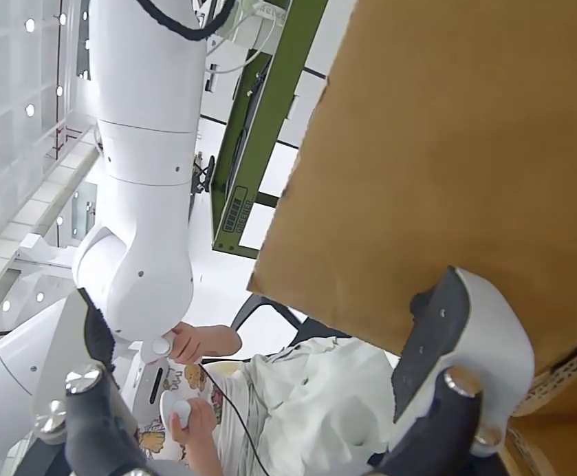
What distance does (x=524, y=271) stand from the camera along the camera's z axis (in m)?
0.111

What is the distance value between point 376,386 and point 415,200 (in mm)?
478

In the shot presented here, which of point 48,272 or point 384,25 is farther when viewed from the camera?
point 48,272

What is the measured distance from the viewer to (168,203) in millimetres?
295

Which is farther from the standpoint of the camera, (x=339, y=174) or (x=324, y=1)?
(x=324, y=1)

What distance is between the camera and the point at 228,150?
89.1 cm

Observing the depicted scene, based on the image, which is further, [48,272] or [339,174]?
[48,272]

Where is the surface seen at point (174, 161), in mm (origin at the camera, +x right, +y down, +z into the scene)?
(-100, -65, 281)

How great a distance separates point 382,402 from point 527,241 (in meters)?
0.470

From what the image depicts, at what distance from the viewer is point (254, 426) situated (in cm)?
69.7

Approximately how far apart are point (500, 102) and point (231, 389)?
81.2cm

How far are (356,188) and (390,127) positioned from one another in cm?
2.0

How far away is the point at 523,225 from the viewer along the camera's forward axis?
105mm

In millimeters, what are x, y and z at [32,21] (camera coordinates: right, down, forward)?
(-3938, -3353, 4825)

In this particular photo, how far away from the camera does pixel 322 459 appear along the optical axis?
1.639 ft

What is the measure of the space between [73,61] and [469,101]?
750.9cm

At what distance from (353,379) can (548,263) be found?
0.470m

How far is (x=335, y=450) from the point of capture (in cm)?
49.7

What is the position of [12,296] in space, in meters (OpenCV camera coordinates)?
(-4.349, 0.902, 4.679)

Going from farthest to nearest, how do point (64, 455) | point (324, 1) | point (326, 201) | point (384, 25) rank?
point (324, 1) → point (326, 201) → point (384, 25) → point (64, 455)

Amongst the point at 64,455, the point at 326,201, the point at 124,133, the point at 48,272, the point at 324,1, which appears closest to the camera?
the point at 64,455

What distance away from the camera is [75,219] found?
6.039 metres

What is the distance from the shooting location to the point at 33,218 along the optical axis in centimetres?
539.4
